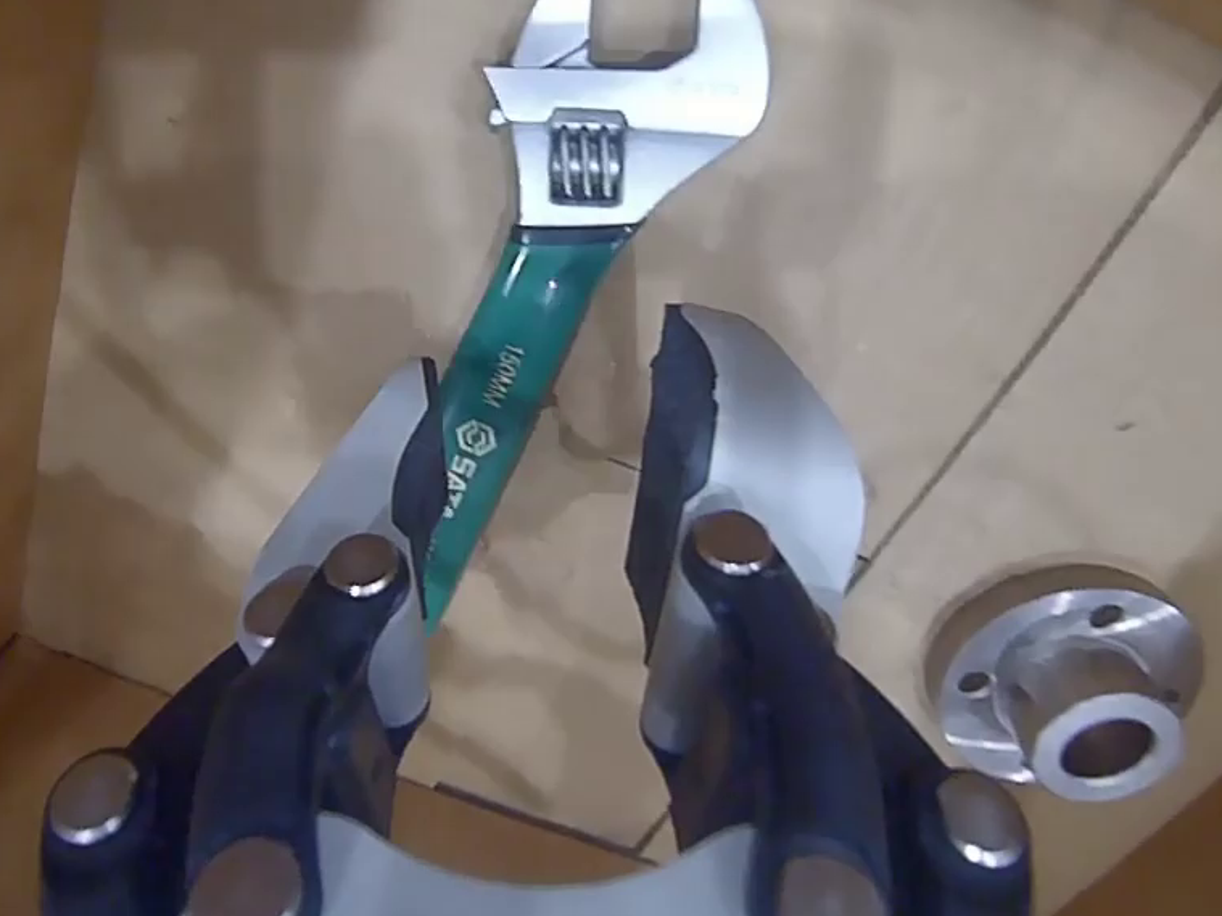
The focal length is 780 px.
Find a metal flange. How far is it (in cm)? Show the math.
Pixel: (1056, 681)
Opposite edges: (1033, 784), (1088, 564)
Apparent size = √((1088 − 1033)² + (784 − 564)²) = 227 px
Real size ≈ 4.7 cm
Distance from the camera = focal length × real size ÷ apparent size = 780 × 4.7 ÷ 227 = 16.1 cm
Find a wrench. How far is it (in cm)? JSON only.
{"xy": [611, 81], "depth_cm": 11.9}
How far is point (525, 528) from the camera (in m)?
0.166
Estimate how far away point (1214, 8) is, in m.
0.102
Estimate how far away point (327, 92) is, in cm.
12.8
